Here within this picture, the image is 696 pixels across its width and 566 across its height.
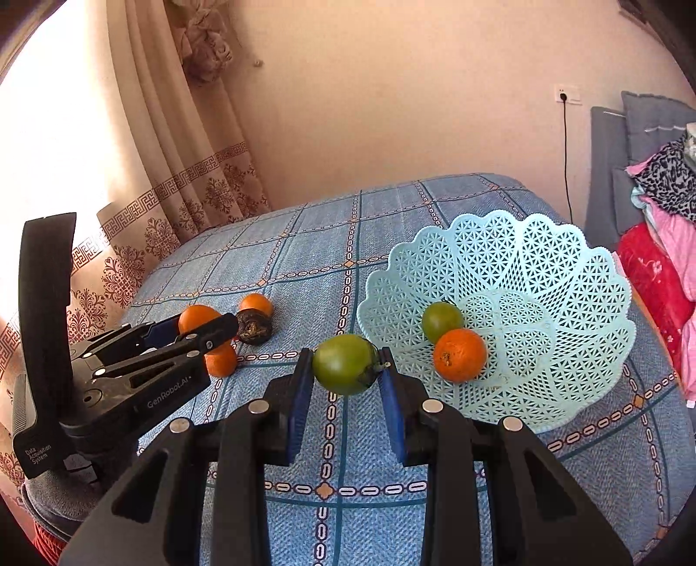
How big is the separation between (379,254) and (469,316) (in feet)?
0.503

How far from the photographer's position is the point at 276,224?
52.4 cm

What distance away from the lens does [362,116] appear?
95.5 centimetres

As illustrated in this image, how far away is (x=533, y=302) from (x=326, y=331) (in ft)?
0.677

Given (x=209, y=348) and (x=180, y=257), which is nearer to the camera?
(x=209, y=348)

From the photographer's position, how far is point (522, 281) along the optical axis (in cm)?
22.0

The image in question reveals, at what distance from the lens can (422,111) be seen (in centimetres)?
90.9

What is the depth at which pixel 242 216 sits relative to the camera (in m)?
0.909

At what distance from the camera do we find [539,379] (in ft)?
0.494

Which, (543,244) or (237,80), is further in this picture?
(237,80)

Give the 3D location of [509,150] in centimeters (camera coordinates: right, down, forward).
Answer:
(74.8, -62.5, 93.6)

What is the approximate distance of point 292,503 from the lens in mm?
142

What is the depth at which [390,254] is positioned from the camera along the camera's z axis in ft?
0.801

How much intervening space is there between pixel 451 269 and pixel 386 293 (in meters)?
0.079

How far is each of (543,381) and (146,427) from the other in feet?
0.789

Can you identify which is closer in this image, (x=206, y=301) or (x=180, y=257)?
(x=206, y=301)

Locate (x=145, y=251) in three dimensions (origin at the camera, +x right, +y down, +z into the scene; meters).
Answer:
(-0.576, -0.104, 0.611)
